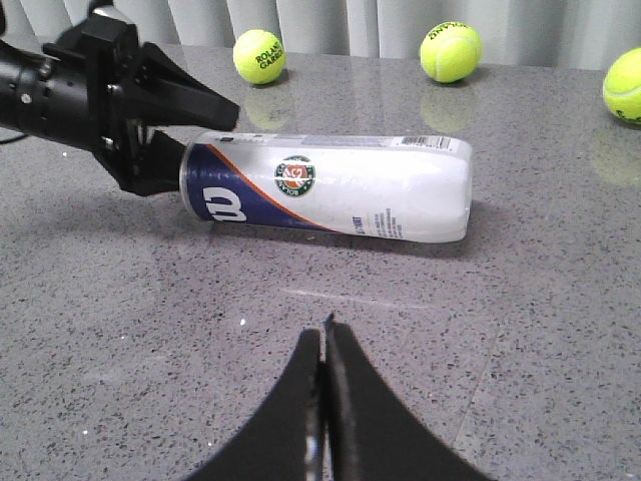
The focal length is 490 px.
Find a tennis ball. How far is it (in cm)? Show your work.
Pixel: (451, 47)
Edges: (420, 52), (481, 52)
Size in the image = 481 − 420 = 61 px
True size ≈ 6.8 cm
Distance = focal length × true size / size in the image = 490 × 6.8 / 61 = 54.6 cm
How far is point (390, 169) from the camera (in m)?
0.33
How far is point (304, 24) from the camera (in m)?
0.74
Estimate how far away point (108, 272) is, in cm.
38.0
